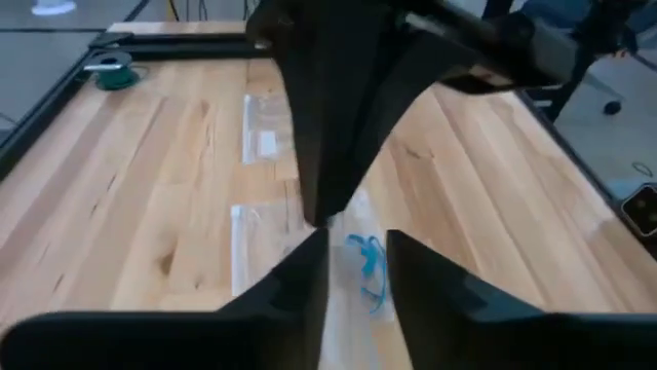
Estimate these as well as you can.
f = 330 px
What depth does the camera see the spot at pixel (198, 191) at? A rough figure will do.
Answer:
0.39 meters.
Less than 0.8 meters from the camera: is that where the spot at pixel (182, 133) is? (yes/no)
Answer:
Yes.
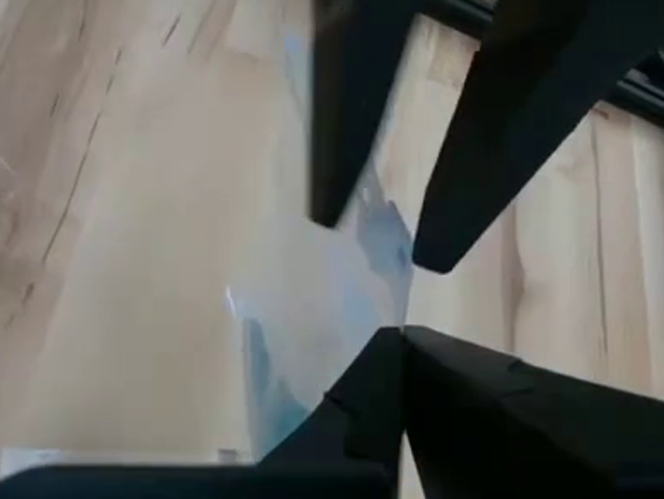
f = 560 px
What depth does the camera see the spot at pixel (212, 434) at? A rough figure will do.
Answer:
0.27 meters.
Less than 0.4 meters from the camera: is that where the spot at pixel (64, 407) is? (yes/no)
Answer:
Yes.
